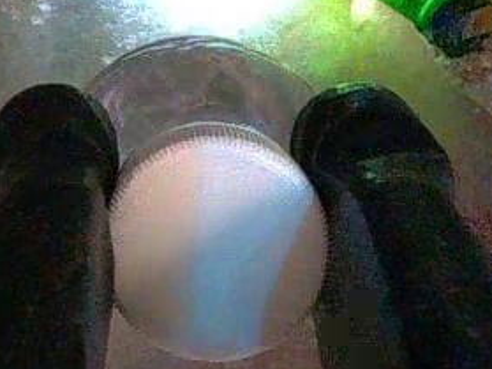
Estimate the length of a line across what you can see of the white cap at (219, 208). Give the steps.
Real size ≈ 2.7 cm
Endpoints: (219, 124), (219, 359)
Apparent size = 359 − 124 = 235 px
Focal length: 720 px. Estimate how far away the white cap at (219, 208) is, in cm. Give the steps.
Depth = focal length × real size ÷ apparent size = 720 × 2.7 ÷ 235 = 8.3 cm
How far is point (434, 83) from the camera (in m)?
0.330
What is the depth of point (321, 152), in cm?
8.8
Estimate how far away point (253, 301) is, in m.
0.082
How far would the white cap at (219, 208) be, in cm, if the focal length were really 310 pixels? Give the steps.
Depth = focal length × real size ÷ apparent size = 310 × 2.7 ÷ 235 = 3.6 cm
